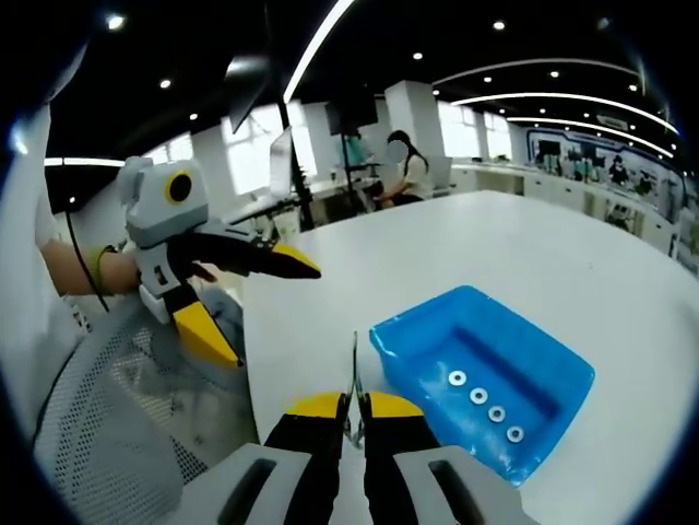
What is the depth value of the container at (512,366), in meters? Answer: roughly 0.167 meters
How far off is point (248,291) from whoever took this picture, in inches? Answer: roughly 16.4 inches
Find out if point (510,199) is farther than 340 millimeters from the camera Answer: yes
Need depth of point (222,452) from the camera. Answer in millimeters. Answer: roughly 136 millimeters
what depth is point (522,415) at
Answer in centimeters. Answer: roughly 12.8 centimeters
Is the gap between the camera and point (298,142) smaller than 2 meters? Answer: no
